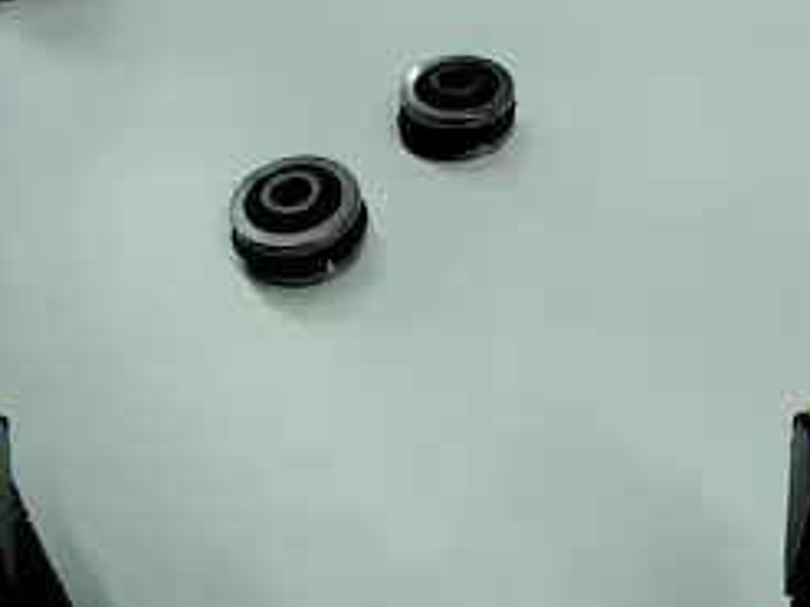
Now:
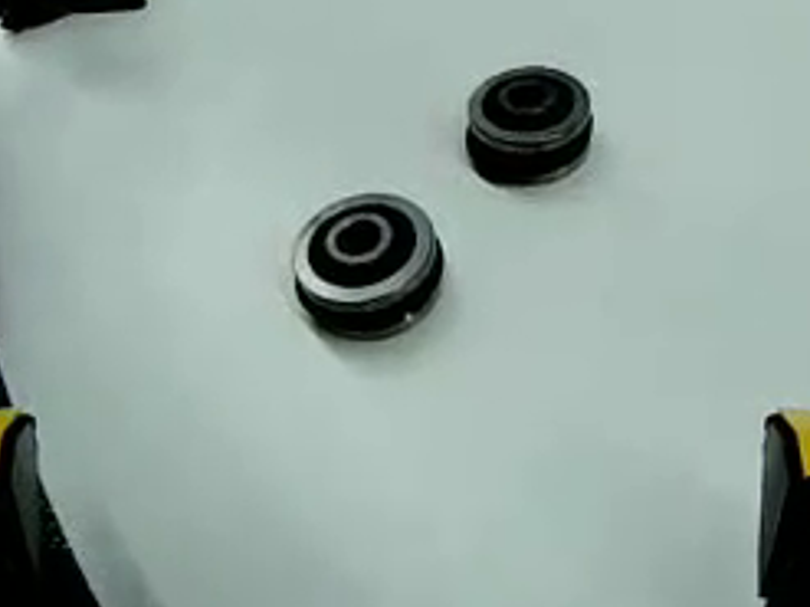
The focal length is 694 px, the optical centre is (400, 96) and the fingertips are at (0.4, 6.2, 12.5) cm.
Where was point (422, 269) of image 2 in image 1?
[346, 222]
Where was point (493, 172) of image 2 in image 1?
[421, 146]
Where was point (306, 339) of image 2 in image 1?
[237, 283]
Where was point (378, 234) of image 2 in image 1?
[308, 189]
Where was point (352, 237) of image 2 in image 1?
[285, 191]
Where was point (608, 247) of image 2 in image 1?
[532, 222]
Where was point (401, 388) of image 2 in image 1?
[327, 337]
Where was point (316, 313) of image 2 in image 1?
[247, 258]
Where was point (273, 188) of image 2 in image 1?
[218, 151]
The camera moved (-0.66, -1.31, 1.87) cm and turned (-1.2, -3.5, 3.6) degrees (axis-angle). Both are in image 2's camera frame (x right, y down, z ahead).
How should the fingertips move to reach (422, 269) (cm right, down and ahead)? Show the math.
In image 1: (346, 222)
Lens distortion: small
With the camera's turn undone = (346, 222) rotated by (1.2, 3.5, -3.6) degrees = (396, 209)
Parallax in y = 209 - 269 = -60 px
Pixels from centre = 209 - 96 = 113 px
Depth = (focal length * move down - pixels from centre * move ahead) / parallax = (694 * (-1.31) - 113 * 1.87) / (-60) = (-909.14 - 211.31) / (-60) = -1120.45 / (-60) = 18.7 cm
Right of the camera = (x - centre x) * depth / focal length = (422 - 400) * 18.7 / 694 = 0.6 cm
Down from the camera = (y - centre y) * depth / focal length = (269 - 96) * 18.7 / 694 = 4.7 cm
Offset = (right, down, depth) - fingertips = (0.6, 4.7, 18.7) - (0.4, 6.2, 12.5) = (0.2, -1.5, 6.2) cm
Would the fingertips close on that exact spot? no
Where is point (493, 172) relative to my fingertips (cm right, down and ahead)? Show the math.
In image 1: (421, 146)
Lens distortion: small
With the camera's turn undone = (421, 146) rotated by (1.2, 3.5, -3.6) degrees = (466, 129)
Parallax in y = 129 - 172 = -43 px
Pixels from centre = 129 - 96 = 33 px
Depth = (focal length * move down - pixels from centre * move ahead) / parallax = (694 * (-1.31) - 33 * 1.87) / (-43) = (-909.14 - 61.71) / (-43) = -970.85 / (-43) = 22.6 cm
Right of the camera = (x - centre x) * depth / focal length = (493 - 400) * 22.6 / 694 = 3.0 cm
Down from the camera = (y - centre y) * depth / focal length = (172 - 96) * 22.6 / 694 = 2.5 cm
Offset = (right, down, depth) - fingertips = (3.0, 2.5, 22.6) - (0.4, 6.2, 12.5) = (2.6, -3.7, 10.1) cm
Would the fingertips close on that exact spot? no
